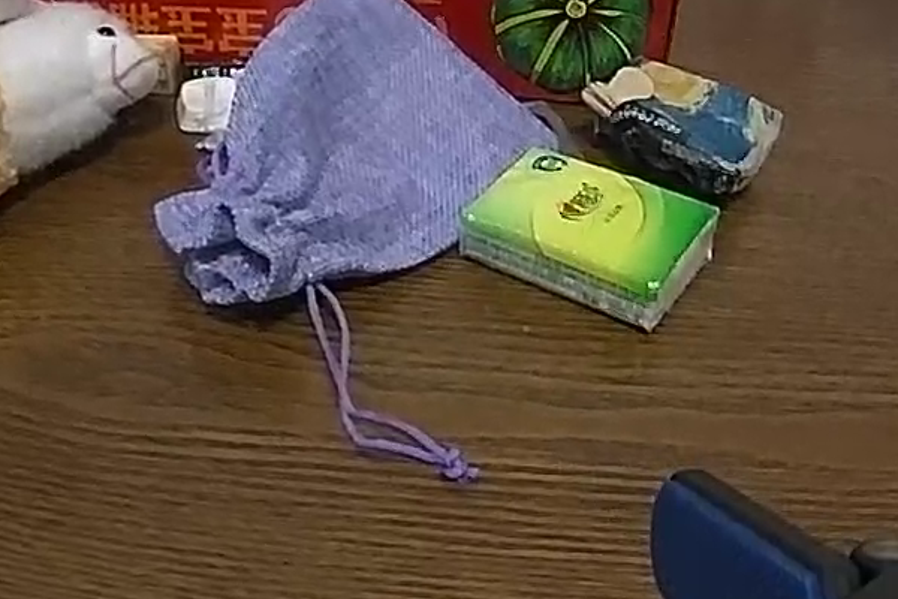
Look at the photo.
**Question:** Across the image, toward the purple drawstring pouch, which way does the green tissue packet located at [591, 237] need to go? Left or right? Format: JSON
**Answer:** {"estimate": "left"}

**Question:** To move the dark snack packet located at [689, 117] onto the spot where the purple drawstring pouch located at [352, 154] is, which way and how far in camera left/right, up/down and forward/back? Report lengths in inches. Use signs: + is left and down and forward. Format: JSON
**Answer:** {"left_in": 4.7, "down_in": 0.6, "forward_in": -0.7}

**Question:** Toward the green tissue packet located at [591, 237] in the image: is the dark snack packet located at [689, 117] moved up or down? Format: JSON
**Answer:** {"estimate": "down"}

